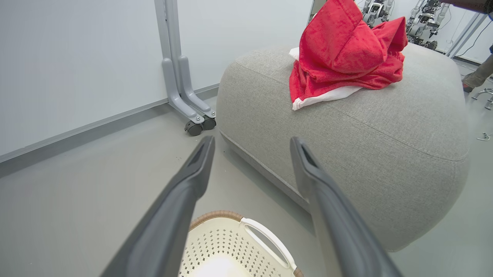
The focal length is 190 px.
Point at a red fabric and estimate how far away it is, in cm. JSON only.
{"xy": [351, 56], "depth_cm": 29.8}
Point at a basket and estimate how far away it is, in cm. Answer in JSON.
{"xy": [226, 252], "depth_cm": 40.6}
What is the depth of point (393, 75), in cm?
33.7
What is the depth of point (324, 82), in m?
0.346
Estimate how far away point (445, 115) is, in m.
0.321
